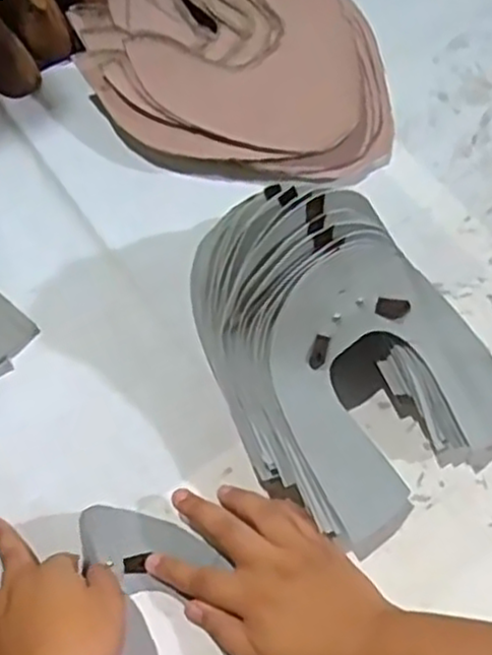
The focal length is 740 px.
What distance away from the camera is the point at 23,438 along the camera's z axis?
1.628ft

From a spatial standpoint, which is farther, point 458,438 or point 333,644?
point 458,438

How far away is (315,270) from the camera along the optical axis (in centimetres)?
43.1

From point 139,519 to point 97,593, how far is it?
79 millimetres

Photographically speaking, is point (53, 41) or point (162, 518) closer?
point (162, 518)

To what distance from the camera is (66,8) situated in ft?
2.131

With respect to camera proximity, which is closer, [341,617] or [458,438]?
[341,617]

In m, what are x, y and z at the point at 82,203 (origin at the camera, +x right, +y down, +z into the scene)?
(-0.126, -0.095, 0.574)

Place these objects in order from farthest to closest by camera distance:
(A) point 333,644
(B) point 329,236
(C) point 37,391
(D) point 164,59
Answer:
(D) point 164,59 → (C) point 37,391 → (B) point 329,236 → (A) point 333,644

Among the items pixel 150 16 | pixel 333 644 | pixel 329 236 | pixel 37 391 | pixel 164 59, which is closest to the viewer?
pixel 333 644

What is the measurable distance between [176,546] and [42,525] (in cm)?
8.8

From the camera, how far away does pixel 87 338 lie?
1.730 feet

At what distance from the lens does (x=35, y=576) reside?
39.3 cm

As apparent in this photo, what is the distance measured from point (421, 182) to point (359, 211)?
16.7 centimetres

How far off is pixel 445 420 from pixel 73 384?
9.95 inches

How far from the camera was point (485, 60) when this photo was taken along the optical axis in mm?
661

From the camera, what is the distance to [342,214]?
17.41 inches

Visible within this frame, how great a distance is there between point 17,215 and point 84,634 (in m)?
0.330

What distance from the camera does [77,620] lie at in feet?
1.206

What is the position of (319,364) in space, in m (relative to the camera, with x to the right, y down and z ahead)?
(0.046, 0.023, 0.455)

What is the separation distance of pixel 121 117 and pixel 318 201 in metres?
0.231

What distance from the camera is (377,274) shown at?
45.5 cm

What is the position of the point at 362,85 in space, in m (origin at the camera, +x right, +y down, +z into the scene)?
(0.091, -0.188, 0.589)
